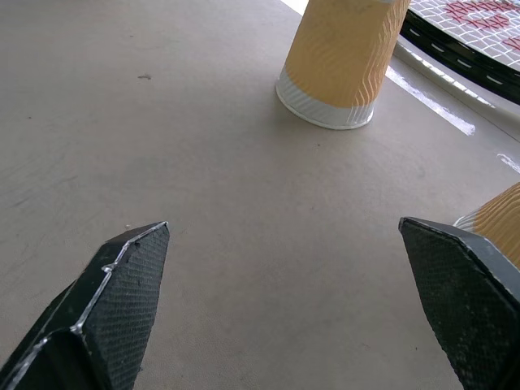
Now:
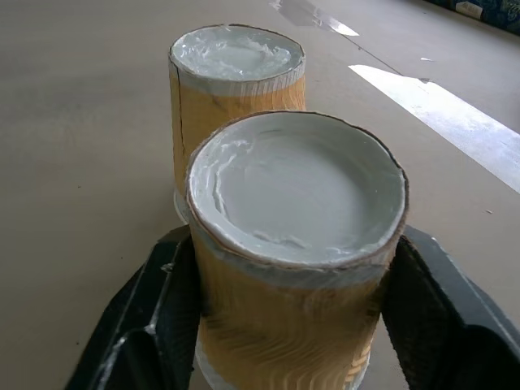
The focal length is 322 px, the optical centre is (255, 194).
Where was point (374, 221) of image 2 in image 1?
out of view
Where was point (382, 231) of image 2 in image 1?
out of view
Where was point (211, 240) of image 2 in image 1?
out of view
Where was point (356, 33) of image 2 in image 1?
out of view
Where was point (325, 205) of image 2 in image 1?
out of view
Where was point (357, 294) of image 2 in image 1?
on the gripper
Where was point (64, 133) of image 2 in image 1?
out of view
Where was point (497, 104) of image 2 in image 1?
out of view
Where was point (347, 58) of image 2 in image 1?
out of view
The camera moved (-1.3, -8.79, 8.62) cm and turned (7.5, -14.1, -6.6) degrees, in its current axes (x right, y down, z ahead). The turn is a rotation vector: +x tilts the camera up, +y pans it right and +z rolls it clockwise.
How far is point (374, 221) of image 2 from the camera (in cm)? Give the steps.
Match in image 1: out of view, so can't triangulate
Depth by eye ≈ 6.8 cm
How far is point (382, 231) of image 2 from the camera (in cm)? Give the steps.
Match in image 1: out of view, so can't triangulate
Depth by eye ≈ 6.6 cm
